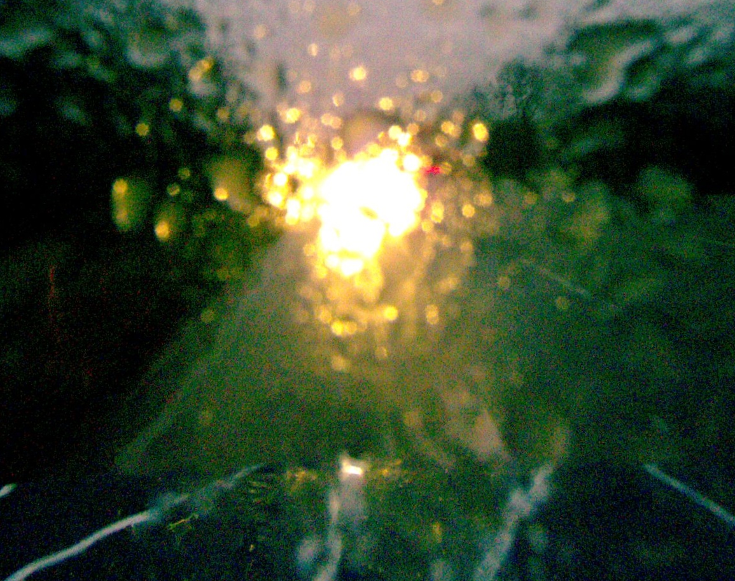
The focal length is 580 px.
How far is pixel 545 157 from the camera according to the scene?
4551 cm

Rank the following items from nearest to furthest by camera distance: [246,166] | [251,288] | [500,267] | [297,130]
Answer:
[297,130], [251,288], [500,267], [246,166]

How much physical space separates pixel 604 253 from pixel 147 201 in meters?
13.7

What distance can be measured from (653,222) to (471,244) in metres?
5.56

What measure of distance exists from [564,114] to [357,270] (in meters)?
59.8

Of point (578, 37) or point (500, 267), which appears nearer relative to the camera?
point (500, 267)

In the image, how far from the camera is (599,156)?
34044mm

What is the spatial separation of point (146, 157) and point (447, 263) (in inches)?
522

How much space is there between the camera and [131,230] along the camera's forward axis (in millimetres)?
15429

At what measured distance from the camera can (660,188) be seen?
87.3 ft

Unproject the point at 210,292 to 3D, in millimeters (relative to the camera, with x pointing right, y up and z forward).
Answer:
(-2144, -6, 7973)

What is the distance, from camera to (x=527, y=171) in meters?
44.0

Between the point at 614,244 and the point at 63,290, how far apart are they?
31.1ft

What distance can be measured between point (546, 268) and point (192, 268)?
553 cm

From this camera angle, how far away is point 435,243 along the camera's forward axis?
11.9 meters

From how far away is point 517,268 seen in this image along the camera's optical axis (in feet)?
29.8

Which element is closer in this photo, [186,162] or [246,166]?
[186,162]

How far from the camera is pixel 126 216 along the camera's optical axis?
18107 mm

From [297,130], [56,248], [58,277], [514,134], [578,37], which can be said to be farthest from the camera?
[578,37]

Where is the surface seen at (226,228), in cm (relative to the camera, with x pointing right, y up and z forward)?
(-381, 167, 1550)

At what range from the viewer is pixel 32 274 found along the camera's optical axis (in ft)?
35.0

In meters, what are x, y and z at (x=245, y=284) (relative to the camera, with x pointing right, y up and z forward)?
(-1.80, 0.11, 8.58)

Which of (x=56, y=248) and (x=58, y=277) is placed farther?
(x=56, y=248)
